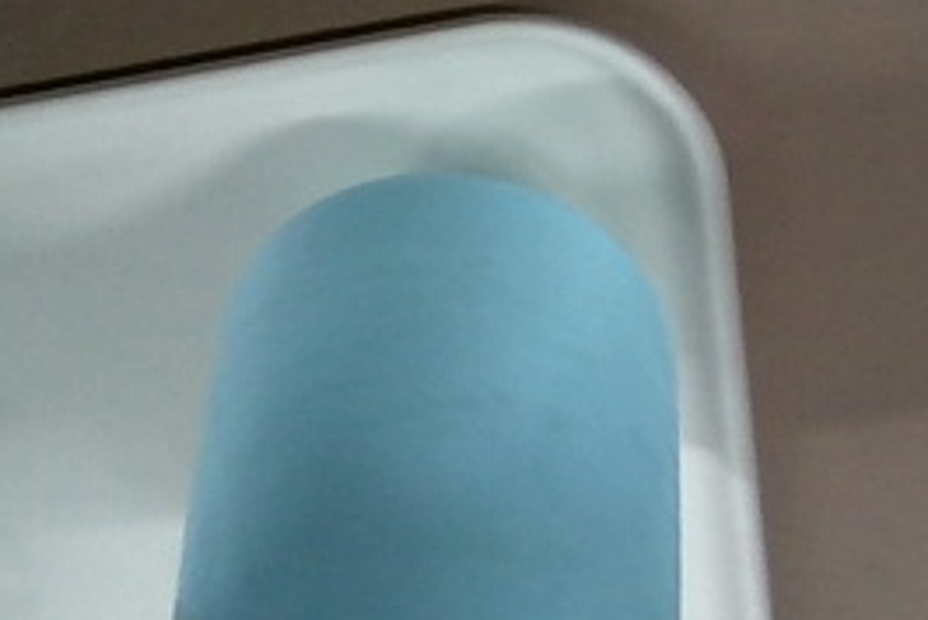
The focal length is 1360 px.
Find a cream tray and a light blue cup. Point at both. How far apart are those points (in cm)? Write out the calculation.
Cream tray: at (723, 359), depth ≈ 25.2 cm
Light blue cup: at (425, 586), depth ≈ 13.7 cm
Offset in the image plane ≈ 4.9 cm
Depth offset = 25.2 - 13.7 = 11.5 cm
Total distance = sqrt(offset in the image plane^2 + depth offset^2) = sqrt(4.9^2 + 11.5^2) = 12.5 cm
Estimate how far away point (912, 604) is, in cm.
29.1
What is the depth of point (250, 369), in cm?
17.7
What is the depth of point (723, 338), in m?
0.250
